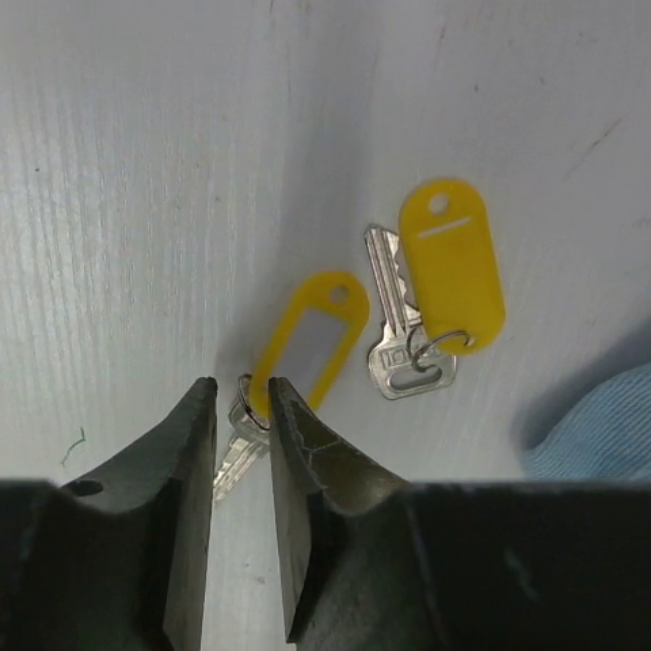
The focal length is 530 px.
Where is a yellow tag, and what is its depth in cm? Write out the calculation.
Position in the image: (446, 240)
Edges: (411, 275), (493, 259)
Apparent span = sqrt((493 - 411)**2 + (275 - 259)**2) = 84 px
Physical span ~ 2.2 cm
Depth = focal length * physical span / apparent span = 530 * 2.2 / 84 = 13.9 cm
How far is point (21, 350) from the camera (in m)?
0.156
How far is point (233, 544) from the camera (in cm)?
18.5
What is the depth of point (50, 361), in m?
0.157
